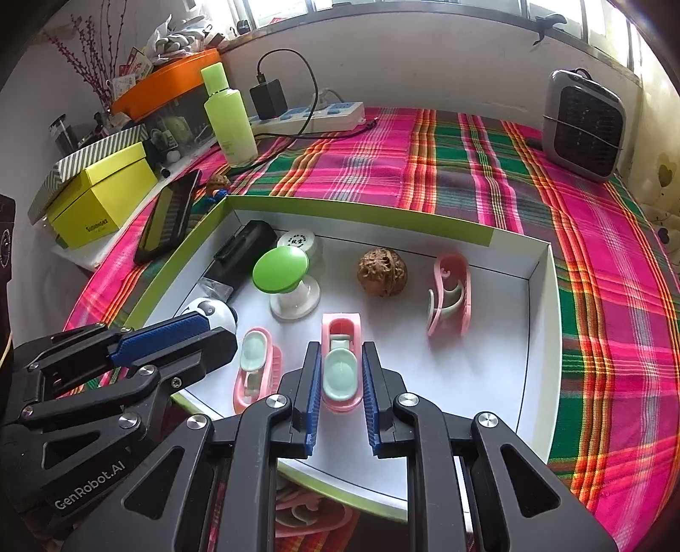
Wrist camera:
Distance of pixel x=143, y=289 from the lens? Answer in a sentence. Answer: It's about 209 mm away.
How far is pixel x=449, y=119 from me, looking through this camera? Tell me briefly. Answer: 318 mm.
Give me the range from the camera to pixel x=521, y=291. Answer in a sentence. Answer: It's roughly 136 mm from the lens.
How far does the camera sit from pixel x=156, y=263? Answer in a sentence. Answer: That's 229 mm.
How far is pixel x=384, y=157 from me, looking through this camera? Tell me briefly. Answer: 258 mm from the camera.
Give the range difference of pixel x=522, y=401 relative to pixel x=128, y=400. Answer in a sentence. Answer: The gap is 40 mm.
